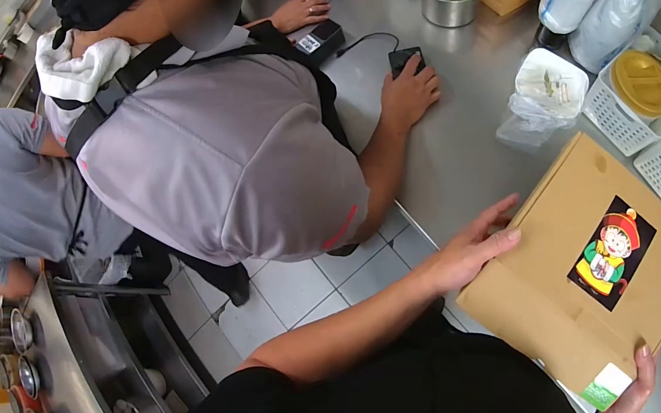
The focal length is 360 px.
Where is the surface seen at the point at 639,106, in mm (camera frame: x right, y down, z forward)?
(534, -185, 444)

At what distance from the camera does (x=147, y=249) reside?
1.75 metres

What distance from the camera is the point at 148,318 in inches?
63.85

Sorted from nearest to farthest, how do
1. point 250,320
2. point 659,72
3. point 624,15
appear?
point 624,15 → point 659,72 → point 250,320

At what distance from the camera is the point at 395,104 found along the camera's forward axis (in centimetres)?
66.6

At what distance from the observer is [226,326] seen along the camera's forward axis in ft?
5.59

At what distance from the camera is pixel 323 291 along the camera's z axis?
63.63 inches

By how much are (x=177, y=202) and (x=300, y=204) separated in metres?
0.13

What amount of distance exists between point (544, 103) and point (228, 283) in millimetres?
1426

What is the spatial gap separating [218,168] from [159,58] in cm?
13.7

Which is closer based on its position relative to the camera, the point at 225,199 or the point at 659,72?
the point at 225,199

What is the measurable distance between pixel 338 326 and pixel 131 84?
34.6 centimetres

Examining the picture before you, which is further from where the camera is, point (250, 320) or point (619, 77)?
point (250, 320)

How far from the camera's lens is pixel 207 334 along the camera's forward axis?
1.76m

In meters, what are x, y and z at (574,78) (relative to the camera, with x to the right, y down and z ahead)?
(0.503, -0.281, 0.599)

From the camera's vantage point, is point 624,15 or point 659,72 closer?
point 624,15

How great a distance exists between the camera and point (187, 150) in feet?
1.00

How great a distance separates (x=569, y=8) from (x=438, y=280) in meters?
0.61

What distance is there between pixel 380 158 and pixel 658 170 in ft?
1.88

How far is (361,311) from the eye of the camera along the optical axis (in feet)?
1.34

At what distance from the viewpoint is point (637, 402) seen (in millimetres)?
272

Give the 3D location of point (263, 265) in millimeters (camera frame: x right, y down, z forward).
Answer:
(-337, 285, 1740)

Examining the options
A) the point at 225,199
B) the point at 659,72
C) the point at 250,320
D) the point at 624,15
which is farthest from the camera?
the point at 250,320
